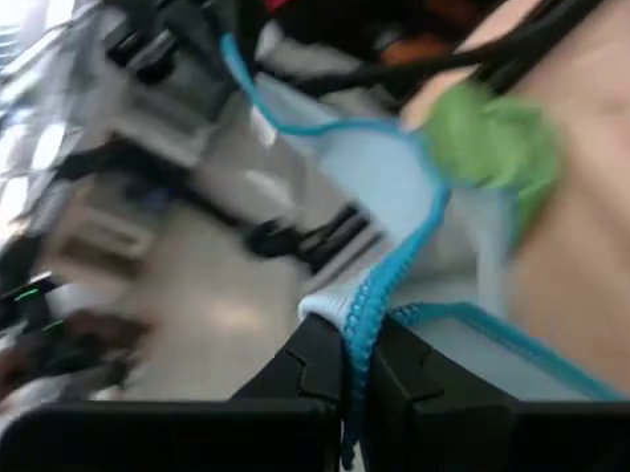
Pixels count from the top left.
The distance separating the surface at (590, 37) and the surface at (601, 234) is roughly 24.7cm.
Given the surface at (536, 204) and the surface at (625, 382), the farther one from the lens is the surface at (536, 204).
The camera sees the surface at (395, 369) at a depth of 6.8cm.
By my estimate, the surface at (601, 234) is 38.7cm from the camera.
Of the pair the surface at (551, 81) and the surface at (628, 261), the one farther out is the surface at (551, 81).
The camera sees the surface at (590, 37) at a depth of 48.8cm.
